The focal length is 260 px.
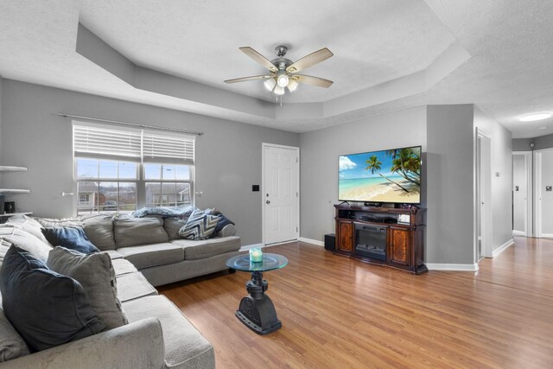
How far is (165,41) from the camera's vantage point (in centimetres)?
277

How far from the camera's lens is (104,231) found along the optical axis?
3.30 metres

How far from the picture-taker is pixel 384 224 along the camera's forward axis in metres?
4.16

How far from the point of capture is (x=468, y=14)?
6.47 feet

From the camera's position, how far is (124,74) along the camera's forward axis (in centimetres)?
314

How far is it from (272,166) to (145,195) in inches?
98.8

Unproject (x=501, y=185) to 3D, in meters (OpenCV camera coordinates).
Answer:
(4.36, 0.02, 5.11)

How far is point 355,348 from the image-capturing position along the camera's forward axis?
208 cm

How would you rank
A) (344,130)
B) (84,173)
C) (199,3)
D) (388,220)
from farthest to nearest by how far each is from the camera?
(344,130), (388,220), (84,173), (199,3)

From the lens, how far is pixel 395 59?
3195 millimetres

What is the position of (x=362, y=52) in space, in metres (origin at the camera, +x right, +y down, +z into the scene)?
(0.99, -1.53, 3.04)

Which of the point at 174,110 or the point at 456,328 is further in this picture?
the point at 174,110

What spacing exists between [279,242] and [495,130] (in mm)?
4650

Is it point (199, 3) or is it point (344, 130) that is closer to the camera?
point (199, 3)

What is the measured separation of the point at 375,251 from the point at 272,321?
8.44 ft

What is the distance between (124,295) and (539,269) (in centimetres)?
553

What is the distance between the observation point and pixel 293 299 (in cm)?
296

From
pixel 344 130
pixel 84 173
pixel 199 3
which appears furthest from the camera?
pixel 344 130

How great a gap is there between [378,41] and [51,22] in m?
2.96

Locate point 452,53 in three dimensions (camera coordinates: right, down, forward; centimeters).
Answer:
(190, -142, 285)

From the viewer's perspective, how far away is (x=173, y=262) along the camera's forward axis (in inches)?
130

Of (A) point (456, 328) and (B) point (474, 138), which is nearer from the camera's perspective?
(A) point (456, 328)

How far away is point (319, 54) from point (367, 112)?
2297 mm
